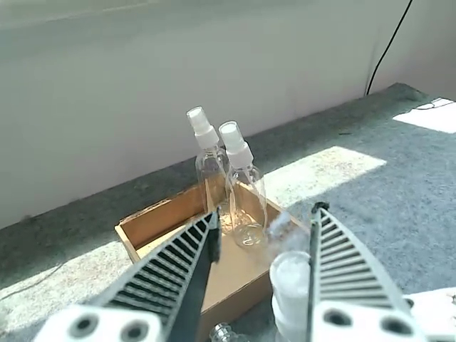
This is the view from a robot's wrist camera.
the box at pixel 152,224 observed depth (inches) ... 15.0
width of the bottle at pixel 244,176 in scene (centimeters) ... 3.8
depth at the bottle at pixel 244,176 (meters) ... 0.311
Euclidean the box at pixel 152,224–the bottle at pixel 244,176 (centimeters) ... 13.9
